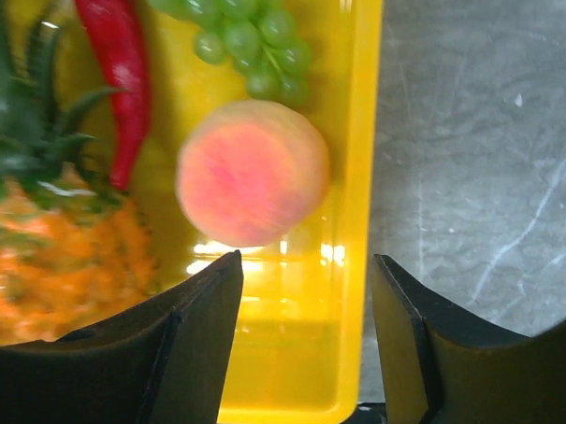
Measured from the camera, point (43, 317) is 18.2 cm away.
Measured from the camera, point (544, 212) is 24.4 cm away.
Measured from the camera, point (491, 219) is 24.8 cm away.
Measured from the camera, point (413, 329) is 7.8 cm away.
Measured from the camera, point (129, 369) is 6.6 cm away.
